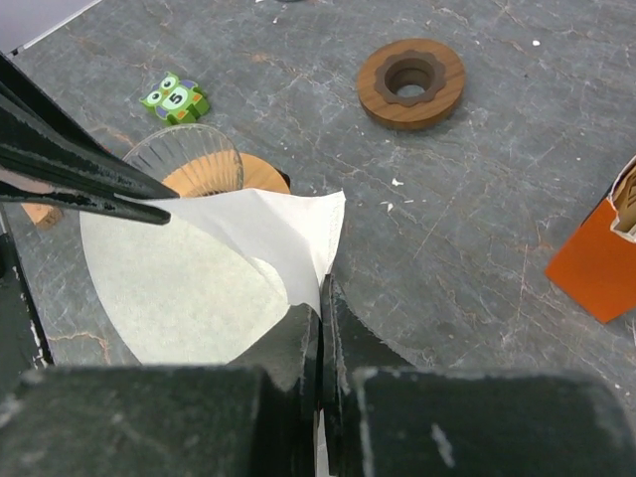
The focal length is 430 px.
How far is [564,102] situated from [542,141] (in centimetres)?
4.7

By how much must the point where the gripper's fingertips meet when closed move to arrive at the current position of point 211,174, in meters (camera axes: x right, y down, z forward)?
(-0.075, -0.061, 0.148)

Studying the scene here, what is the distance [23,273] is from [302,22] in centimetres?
40.9

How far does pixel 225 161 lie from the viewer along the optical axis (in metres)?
0.276

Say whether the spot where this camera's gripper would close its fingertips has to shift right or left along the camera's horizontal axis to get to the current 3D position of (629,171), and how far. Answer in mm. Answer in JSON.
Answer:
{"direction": "right", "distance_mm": 161}

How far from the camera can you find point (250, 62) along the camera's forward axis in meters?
0.490

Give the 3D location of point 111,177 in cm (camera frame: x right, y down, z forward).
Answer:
(-6.0, -1.8, 12.5)

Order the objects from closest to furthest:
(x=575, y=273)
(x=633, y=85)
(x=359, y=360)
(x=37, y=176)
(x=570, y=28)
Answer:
1. (x=359, y=360)
2. (x=37, y=176)
3. (x=575, y=273)
4. (x=633, y=85)
5. (x=570, y=28)

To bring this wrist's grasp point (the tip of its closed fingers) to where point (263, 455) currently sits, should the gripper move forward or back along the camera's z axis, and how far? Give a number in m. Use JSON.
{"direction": "back", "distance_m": 0.110}

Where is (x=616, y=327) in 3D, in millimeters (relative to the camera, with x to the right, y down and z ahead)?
(217, 65, 305)

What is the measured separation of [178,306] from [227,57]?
1.372 ft

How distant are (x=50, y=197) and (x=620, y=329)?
35.5 centimetres

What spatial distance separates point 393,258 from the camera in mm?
362

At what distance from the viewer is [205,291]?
0.159 meters

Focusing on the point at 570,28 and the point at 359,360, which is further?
the point at 570,28

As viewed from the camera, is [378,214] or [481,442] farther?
[378,214]

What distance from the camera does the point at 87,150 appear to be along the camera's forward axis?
122 mm

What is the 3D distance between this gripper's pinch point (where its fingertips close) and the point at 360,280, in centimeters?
21.6

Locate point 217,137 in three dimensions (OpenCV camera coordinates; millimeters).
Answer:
(-62, -62, 266)

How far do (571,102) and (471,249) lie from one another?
0.561 ft

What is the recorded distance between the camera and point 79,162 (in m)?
0.117

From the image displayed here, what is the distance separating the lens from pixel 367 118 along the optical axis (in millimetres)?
424

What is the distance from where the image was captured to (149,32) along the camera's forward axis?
55.1 centimetres

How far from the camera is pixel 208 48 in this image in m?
0.515

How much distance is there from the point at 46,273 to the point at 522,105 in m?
0.491

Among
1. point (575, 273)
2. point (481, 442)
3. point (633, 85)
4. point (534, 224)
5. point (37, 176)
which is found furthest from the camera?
point (633, 85)

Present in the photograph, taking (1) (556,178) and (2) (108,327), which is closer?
(1) (556,178)
